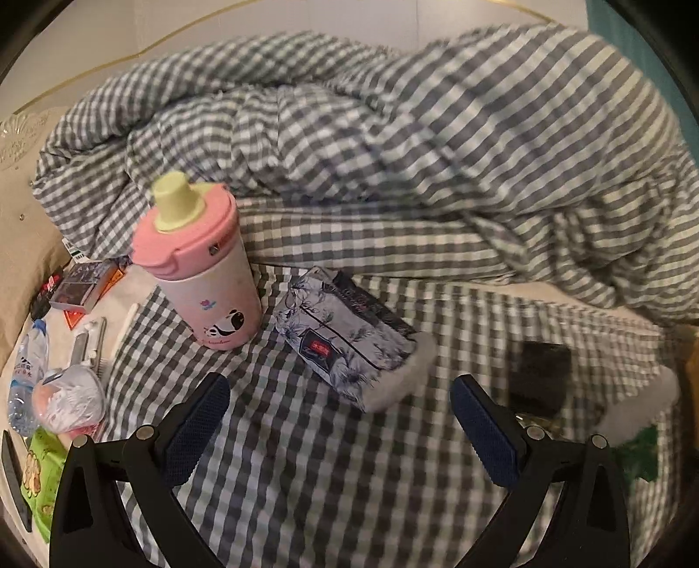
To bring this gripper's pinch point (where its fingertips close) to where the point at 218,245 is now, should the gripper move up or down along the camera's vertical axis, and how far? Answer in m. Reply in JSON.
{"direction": "up", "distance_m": 0.070}

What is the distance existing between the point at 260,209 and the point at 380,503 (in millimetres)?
280

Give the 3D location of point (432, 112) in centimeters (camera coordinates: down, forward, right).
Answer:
(-14.1, 15.8, 7.0)

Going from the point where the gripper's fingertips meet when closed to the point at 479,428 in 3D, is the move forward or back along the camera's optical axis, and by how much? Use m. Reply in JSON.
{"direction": "back", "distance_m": 0.051}

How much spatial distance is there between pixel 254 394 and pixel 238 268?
0.343 ft

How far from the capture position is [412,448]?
0.17 m

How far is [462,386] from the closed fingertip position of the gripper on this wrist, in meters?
0.06

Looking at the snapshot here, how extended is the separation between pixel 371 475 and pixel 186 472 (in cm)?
13.5

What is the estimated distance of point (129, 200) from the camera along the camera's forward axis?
259 mm

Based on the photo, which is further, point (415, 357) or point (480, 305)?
point (480, 305)

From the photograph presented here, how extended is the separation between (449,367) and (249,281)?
7.27 inches

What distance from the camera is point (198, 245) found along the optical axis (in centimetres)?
14.8

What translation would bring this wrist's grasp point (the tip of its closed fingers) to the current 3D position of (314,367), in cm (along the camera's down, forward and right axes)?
(1.9, 7.7, -1.9)

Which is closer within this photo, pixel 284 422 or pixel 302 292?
pixel 284 422

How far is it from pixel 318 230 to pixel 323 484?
0.21 meters

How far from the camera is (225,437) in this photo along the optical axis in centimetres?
17.7

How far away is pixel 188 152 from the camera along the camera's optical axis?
22.7 centimetres

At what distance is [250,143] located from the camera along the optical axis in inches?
8.14

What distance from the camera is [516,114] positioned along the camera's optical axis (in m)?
0.14

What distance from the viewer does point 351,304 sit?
0.21 metres

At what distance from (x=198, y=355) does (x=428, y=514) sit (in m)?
0.24

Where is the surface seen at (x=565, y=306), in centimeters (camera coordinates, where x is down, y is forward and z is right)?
(0.8, 23.0, 26.1)

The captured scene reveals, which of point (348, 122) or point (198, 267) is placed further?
point (348, 122)

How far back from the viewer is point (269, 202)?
255 mm

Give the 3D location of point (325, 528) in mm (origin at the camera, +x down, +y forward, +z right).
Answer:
(152, 131, -9)
